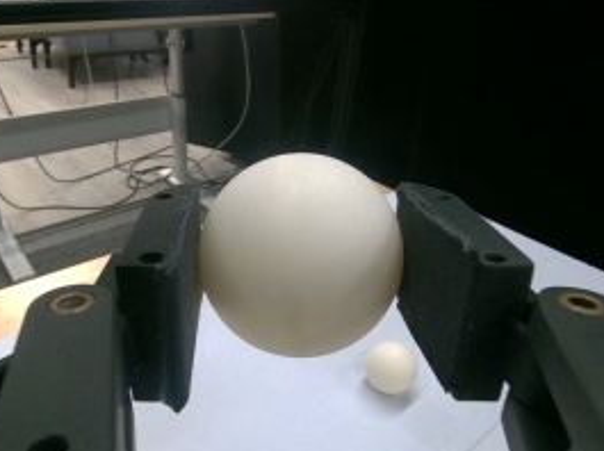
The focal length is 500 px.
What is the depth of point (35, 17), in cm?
91.3
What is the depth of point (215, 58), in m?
2.047
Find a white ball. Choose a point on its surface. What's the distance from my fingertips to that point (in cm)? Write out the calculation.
Where the fingertips would meet: at (288, 245), depth ~ 10.8 cm
White ball: at (393, 363), depth ~ 36.7 cm
Ahead = object depth - fingertip depth = 36.7 - 10.8 = 25.9 cm
Right of the fingertips ~ 8.9 cm
Down from the fingertips ~ 7.6 cm
Straight-line distance = sqrt(ahead**2 + right**2 + down**2) = sqrt(25.9**2 + 8.9**2 + 7.6**2) = 28.4 cm
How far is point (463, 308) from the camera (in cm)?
8.4
